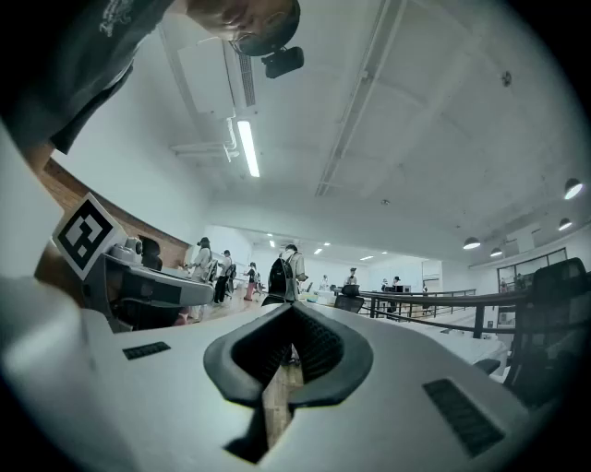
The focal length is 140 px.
Can you tell how far the spot at (283, 233) is from the camera? (Unit: metres)
Answer:
3.64
Tell me if the spot at (271, 173) is beyond 7.4 m from the camera. Yes or no?
Answer:
no
How much farther from the camera is the spot at (262, 147) than the spot at (240, 109)? (Unit: metres)
Answer:
0.82
depth from camera for the spot at (329, 230)
(Unit: metres)
Answer:
3.72
From the camera's point of view, how much farther is the spot at (208, 165) than the spot at (268, 133)? (Unit: metres)
Answer:
0.61
What distance is there between the spot at (268, 133) and the spot at (283, 233)? (Unit: metres)
Answer:
2.35
